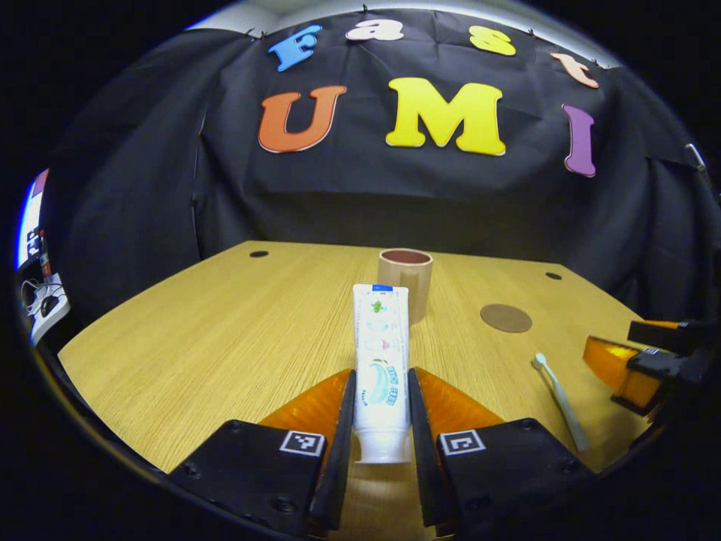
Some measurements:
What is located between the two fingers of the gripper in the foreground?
A white tube with a blue end is held between the two fingers.

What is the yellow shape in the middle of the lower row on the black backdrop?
The letter M.

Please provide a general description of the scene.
A gripper with orange and black fingers holds a white tube above a light wooden table. A cup, a round brown disc and a toothbrush rest on the table, and another orange and black device is visible at the right. Behind the table hangs a black cloth decorated with colourful letters.

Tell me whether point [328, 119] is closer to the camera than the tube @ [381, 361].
Nope

